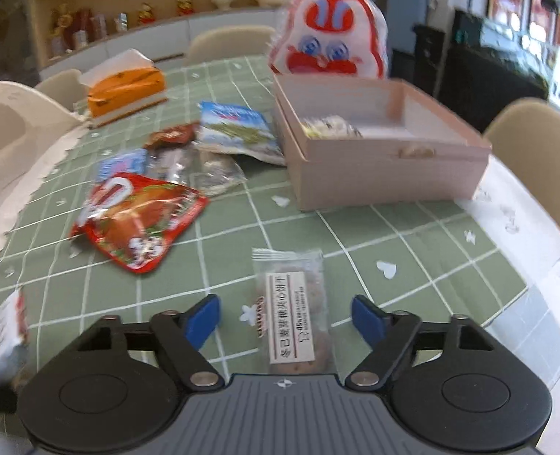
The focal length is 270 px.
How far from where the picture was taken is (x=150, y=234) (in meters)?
0.200

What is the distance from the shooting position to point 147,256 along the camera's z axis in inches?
7.36

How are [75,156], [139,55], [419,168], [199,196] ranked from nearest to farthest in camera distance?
[419,168] → [199,196] → [75,156] → [139,55]

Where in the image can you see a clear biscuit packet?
[292, 313]

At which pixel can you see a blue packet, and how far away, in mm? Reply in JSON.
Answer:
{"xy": [238, 130], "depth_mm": 275}

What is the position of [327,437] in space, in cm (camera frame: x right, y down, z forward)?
(0.8, 3.8, 3.8)

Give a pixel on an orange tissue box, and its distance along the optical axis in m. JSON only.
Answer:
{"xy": [126, 88], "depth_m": 0.394}

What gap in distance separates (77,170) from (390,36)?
3.186 metres

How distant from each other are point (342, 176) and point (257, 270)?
3.83 inches

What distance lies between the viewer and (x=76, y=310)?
155mm

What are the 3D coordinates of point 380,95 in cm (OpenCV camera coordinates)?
(14.6, -19.4, 34.7)

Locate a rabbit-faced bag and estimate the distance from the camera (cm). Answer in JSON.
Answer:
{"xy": [327, 43], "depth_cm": 37.4}

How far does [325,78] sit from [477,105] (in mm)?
2005

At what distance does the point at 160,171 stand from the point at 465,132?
0.334 m

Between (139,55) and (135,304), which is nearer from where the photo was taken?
(135,304)

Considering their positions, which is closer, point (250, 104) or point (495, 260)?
point (495, 260)

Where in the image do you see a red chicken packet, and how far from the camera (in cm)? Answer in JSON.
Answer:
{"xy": [139, 218], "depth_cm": 20.3}

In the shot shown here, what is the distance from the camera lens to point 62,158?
33.2 centimetres

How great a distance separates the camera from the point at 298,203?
228 millimetres

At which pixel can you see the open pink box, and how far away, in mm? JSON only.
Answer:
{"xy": [376, 141], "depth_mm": 190}

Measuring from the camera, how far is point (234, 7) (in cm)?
110.6

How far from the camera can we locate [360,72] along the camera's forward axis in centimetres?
39.4

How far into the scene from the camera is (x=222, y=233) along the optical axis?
0.689ft
